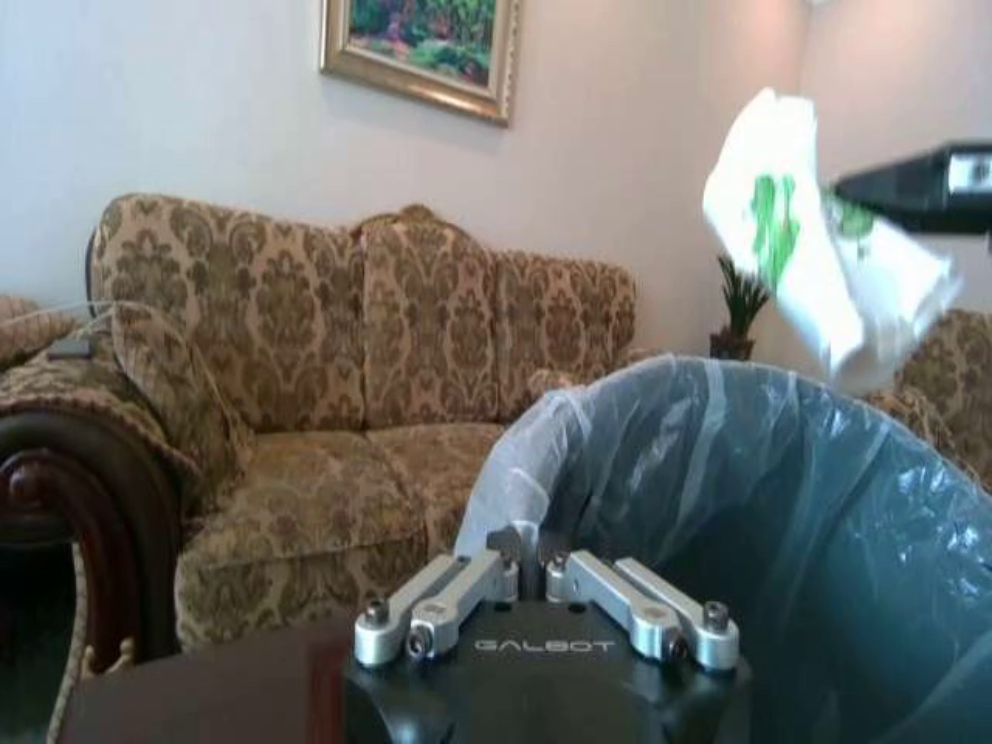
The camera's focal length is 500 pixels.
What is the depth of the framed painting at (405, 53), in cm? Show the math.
Physical size ≈ 79.8 cm
Edge pixels: (320, 46), (513, 63)
Size in pixels = sqrt((513 - 320)^2 + (63 - 46)^2) = 194 px
Depth = focal length * physical size / size in pixels = 500 * 79.8 / 194 = 205.7 cm
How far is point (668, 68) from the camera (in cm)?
265.1
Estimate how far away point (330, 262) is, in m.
1.663
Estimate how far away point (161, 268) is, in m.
1.398
